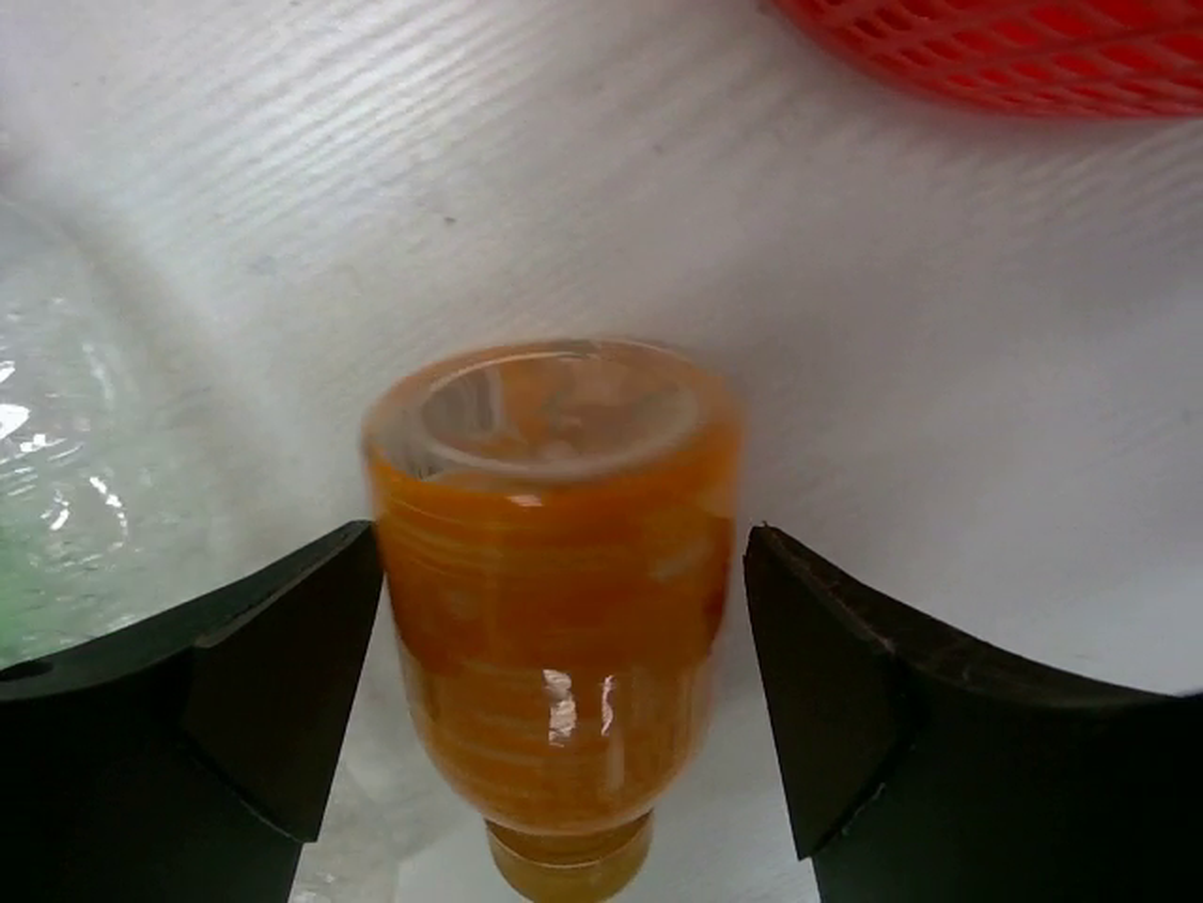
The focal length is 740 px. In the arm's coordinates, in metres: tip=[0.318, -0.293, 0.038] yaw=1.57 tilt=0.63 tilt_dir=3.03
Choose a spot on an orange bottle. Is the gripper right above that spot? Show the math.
Orange bottle: pixel (549, 602)
Spot straight below the gripper: (560, 541)
Error right in the picture ≈ -0.003 m
Error up in the picture ≈ 0.004 m
Picture right, in the arm's axes = (cos(yaw), sin(yaw)) = (cos(1.57), sin(1.57)) = (0.001, 1.000)
Picture up, in the arm's axes = (-sin(yaw), cos(yaw)) = (-1.000, 0.001)
Move = error right × picture right + error up × picture up = -0.003 × (0.001, 1.000) + 0.004 × (-1.000, 0.001) = (-0.004, -0.003) m
New position = tip + move = (0.318, -0.293) + (-0.004, -0.003) = (0.314, -0.296) m
Length of the move = √((-0.004)² + (-0.003)²) = 0.005 m
Lined up (within 0.02 m)? 0.005 < 0.02, so yes
